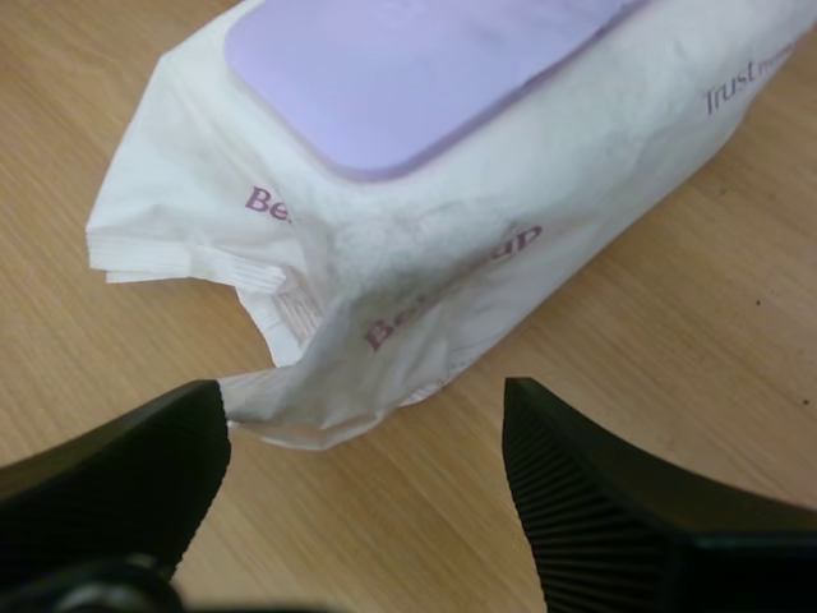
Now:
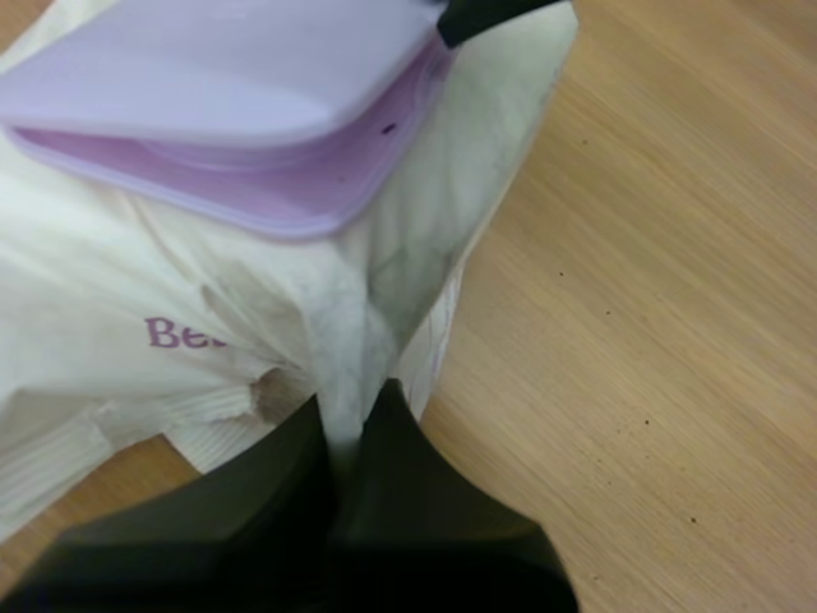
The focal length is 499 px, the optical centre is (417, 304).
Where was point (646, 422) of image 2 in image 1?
[756, 307]
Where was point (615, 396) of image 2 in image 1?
[719, 281]
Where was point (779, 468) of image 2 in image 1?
out of view
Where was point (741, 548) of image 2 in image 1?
out of view
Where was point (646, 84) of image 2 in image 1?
out of view
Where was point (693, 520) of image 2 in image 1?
[807, 407]
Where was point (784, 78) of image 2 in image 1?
out of view
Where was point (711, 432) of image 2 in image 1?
out of view
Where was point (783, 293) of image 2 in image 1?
out of view
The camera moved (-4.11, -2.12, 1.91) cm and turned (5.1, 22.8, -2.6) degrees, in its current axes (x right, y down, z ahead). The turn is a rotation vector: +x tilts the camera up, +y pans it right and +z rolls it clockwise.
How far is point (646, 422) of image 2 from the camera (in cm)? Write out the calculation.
Same point in image 1: (756, 307)
Lens distortion: small
Without the rotation = (756, 307) rotated by (-5.1, -22.8, 2.6) degrees = (517, 357)
Shift in x = 517 - 646 = -129 px
Pixels from centre = 517 - 417 = 100 px
Depth = (focal length · move right - pixels from centre · move ahead) / shift = (499 · (-4.11) - 100 · 1.91) / (-129) = (-2050.89 - 191) / (-129) = -2241.89 / (-129) = 17.4 cm
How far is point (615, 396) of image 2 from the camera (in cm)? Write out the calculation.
Same point in image 1: (719, 281)
Lens distortion: small
Without the rotation = (719, 281) rotated by (-5.1, -22.8, 2.6) degrees = (490, 334)
Shift in x = 490 - 615 = -125 px
Pixels from centre = 490 - 417 = 73 px
Depth = (focal length · move right - pixels from centre · move ahead) / shift = (499 · (-4.11) - 73 · 1.91) / (-125) = (-2050.89 - 139.43) / (-125) = -2190.32 / (-125) = 17.5 cm
